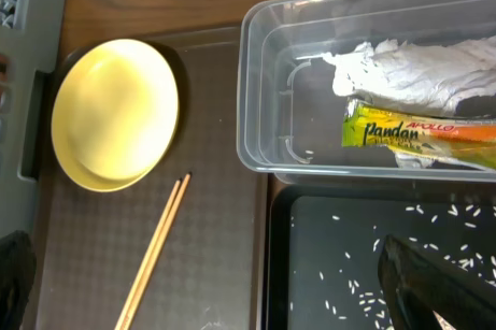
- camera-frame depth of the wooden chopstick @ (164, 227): 38 cm
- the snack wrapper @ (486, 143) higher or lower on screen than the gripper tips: Higher
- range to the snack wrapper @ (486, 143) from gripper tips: 27 cm
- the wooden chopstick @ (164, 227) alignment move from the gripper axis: Left 4 cm; down 18 cm
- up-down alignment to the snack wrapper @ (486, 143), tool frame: Down 4 cm
